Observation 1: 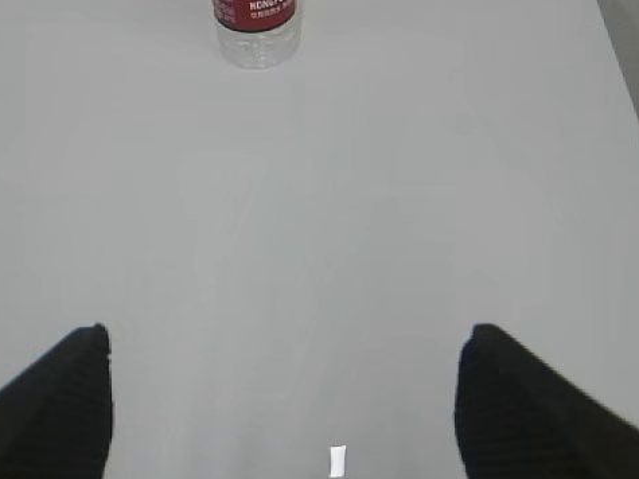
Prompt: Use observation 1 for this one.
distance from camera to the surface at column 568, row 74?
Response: About 48.9 cm.

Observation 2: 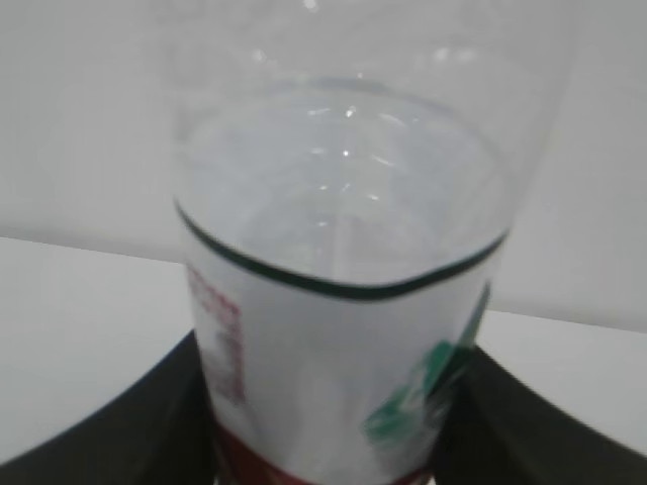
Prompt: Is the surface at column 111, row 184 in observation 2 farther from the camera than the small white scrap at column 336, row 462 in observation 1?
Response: Yes.

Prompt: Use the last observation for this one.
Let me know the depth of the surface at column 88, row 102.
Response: About 39.0 cm.

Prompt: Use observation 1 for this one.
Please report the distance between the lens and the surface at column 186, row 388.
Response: About 34.4 cm.

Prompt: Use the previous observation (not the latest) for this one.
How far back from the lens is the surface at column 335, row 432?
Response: About 33.1 cm.

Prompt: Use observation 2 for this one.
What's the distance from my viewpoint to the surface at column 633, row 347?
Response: About 37.8 cm.

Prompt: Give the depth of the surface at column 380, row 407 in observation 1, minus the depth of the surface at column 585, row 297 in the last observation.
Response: -6.2 cm.

